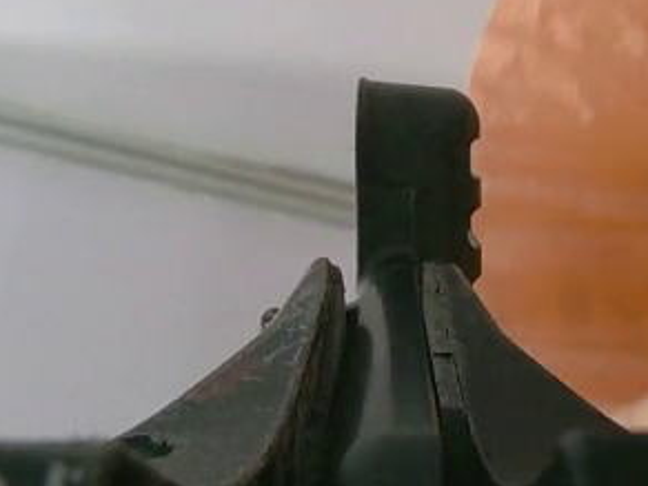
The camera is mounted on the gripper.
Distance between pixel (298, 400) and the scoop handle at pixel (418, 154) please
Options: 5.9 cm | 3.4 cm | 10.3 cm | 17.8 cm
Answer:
10.3 cm
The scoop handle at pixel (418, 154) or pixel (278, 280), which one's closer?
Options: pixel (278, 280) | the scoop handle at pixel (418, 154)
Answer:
the scoop handle at pixel (418, 154)
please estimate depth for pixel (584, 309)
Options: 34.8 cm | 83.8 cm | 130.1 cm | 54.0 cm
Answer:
34.8 cm
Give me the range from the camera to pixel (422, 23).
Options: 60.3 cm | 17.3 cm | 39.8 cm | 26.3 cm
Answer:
60.3 cm
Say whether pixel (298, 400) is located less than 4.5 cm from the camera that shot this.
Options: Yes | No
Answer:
No
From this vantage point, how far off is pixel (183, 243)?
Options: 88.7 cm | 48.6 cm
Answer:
88.7 cm
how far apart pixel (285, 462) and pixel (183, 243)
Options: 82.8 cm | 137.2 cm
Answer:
82.8 cm
